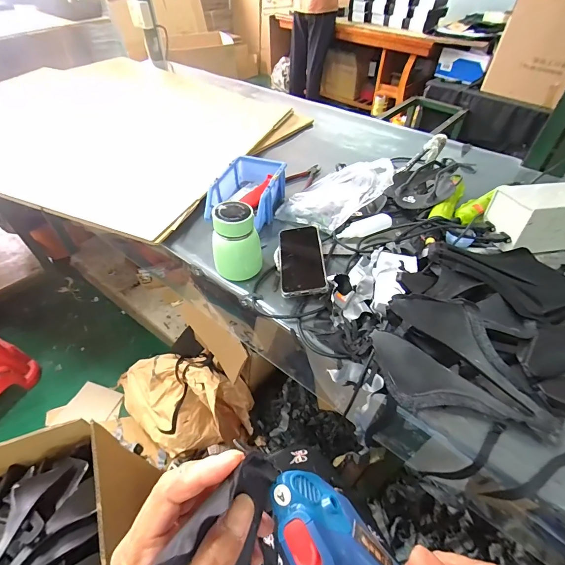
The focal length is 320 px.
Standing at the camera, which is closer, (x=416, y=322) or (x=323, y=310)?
(x=416, y=322)

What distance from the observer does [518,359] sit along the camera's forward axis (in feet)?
1.479

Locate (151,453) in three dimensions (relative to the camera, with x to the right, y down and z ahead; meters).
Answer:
(-0.470, 0.615, 1.163)

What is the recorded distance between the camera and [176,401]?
1.032 meters

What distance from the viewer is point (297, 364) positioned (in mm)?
899

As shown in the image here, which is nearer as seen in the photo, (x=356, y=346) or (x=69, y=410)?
(x=356, y=346)

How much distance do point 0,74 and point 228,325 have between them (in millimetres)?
1819

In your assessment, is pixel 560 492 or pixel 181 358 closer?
pixel 560 492

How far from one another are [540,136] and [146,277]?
145.6cm

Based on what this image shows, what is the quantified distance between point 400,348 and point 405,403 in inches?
2.82

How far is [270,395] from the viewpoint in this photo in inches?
41.73

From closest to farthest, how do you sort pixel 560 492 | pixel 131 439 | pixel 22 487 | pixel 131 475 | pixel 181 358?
pixel 560 492
pixel 22 487
pixel 131 475
pixel 181 358
pixel 131 439

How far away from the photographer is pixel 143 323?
4.638ft

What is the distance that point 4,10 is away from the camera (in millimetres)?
1543

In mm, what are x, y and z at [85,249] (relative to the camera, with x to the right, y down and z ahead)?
(-1018, -172, 1671)

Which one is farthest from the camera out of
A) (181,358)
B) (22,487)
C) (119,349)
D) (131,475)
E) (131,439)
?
(119,349)

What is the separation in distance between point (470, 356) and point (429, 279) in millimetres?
141

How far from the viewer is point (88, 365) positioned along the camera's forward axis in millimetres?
1421

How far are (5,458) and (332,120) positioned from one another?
1254 millimetres

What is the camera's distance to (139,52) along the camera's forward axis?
224.7 centimetres

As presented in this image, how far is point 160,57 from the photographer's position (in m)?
1.569

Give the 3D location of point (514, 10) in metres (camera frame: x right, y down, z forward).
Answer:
(1.412, -1.654, 1.969)

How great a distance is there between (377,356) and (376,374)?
2.6cm
